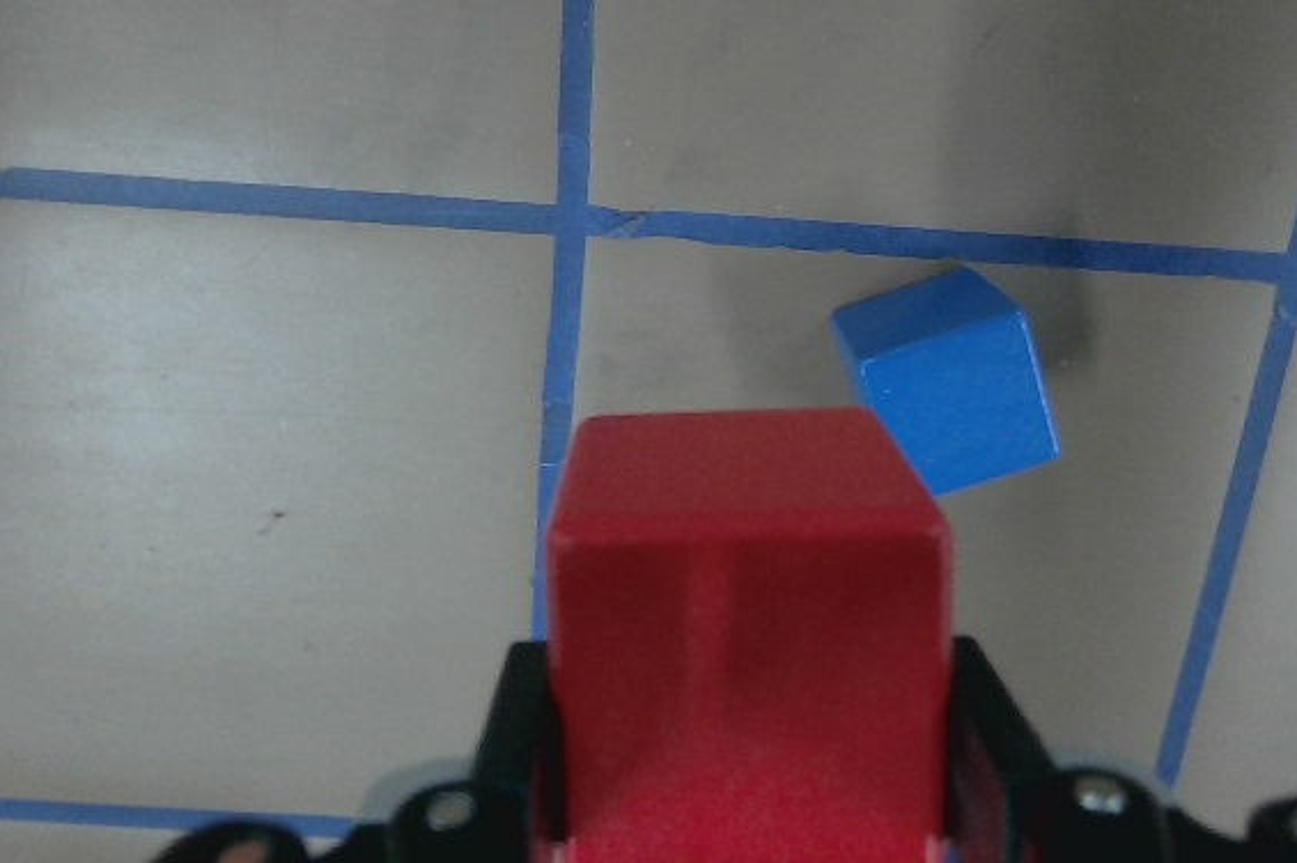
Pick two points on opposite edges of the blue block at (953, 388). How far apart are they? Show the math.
Physical span ≈ 6.7 cm
Edges: (916, 280), (984, 480)
Span in pixels = √((984 - 916)² + (480 - 280)²) = 211 px
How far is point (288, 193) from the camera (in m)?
0.334
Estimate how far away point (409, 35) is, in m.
0.322
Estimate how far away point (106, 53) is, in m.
0.321
